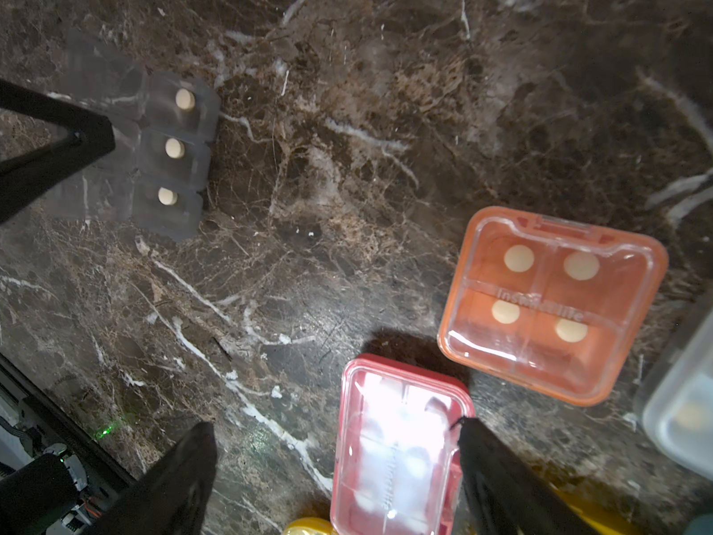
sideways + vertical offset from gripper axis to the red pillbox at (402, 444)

Right by 3.4 centimetres / down by 6.4 centimetres.

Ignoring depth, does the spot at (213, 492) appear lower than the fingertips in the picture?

Yes.

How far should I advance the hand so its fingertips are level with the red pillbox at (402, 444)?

4.2 centimetres.

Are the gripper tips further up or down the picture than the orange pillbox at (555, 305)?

Down.

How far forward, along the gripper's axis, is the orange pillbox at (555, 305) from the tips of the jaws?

4.5 centimetres.

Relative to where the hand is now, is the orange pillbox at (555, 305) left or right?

Right.

